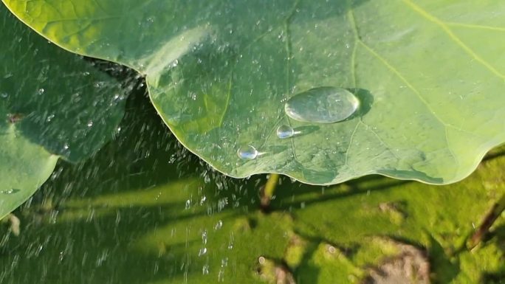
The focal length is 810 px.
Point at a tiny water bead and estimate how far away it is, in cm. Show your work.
Pixel: (322, 105)
Edge pixels: (284, 108), (359, 102)
Size in the image = √((359 - 284)² + (108 - 102)²) = 75 px
Actual size ≈ 2.7 cm
Distance from the camera = focal length × actual size / size in the image = 810 × 2.7 / 75 = 29.2 cm
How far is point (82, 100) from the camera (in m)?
0.374
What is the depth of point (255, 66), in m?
0.291
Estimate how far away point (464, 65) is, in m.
0.287
